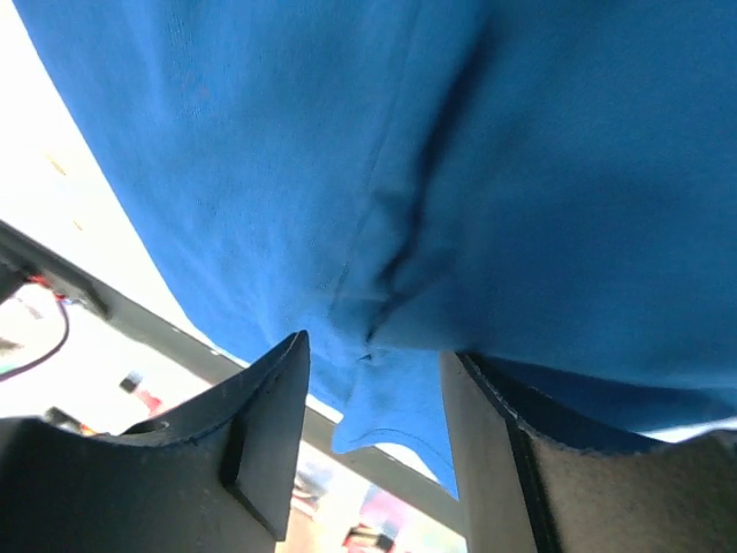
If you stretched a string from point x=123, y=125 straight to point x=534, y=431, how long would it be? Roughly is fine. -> Approximately 16 cm.
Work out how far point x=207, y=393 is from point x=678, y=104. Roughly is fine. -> Approximately 10 cm.
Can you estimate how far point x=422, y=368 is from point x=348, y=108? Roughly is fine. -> Approximately 11 cm.
